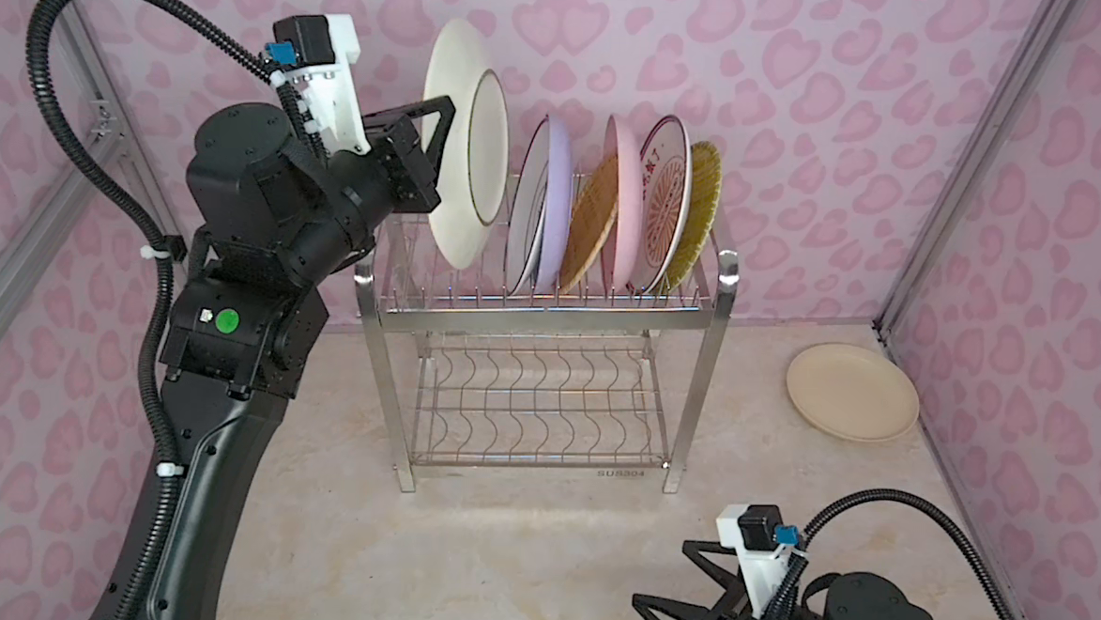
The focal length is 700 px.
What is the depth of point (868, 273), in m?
1.189
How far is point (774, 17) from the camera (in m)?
0.883
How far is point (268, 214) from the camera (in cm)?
42.5
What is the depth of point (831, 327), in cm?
124.0
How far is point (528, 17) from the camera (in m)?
0.882
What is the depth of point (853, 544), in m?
0.963
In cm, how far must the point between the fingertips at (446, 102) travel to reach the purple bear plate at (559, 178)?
16.7
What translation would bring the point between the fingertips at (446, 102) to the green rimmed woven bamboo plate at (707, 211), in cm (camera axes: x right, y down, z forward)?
25.3, 4.8, 15.8
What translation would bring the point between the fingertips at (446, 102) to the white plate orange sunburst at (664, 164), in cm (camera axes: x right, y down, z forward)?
22.9, -3.1, 25.6
